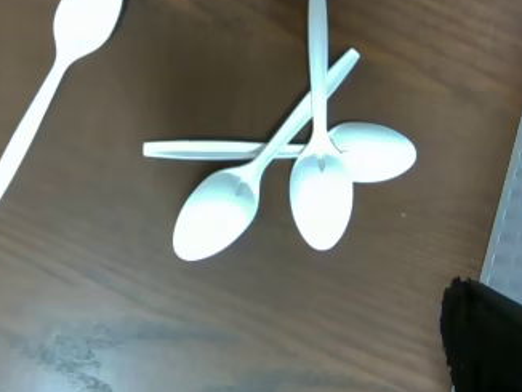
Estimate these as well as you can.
Q: How far would my fingertips travel in a straight line to get to the spoon at pixel (x=87, y=13) (cm)?
A: 25.7 cm, roughly.
Q: is it lined up with the white handle at pixel (x=16, y=149) within 5 cm or not
Yes or no?
A: No
Q: Is the thin pale utensil handle at pixel (x=343, y=66) rightward of where the gripper currently is? Yes or no?
A: Yes
Q: remaining end effector advance to the white handle at pixel (x=16, y=149) (cm)?
A: I'd say 20.6 cm.
